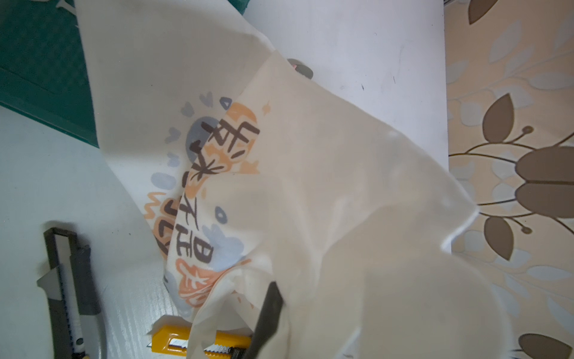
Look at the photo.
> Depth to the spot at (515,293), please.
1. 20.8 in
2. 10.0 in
1
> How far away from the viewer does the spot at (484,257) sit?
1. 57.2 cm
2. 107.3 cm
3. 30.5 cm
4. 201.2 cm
1
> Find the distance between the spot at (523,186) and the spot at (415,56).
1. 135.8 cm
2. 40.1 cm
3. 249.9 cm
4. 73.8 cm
2
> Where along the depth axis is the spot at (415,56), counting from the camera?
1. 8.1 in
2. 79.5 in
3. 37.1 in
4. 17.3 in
4
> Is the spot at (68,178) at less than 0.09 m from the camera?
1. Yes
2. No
2
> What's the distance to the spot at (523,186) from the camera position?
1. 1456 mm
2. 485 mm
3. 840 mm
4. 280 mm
2
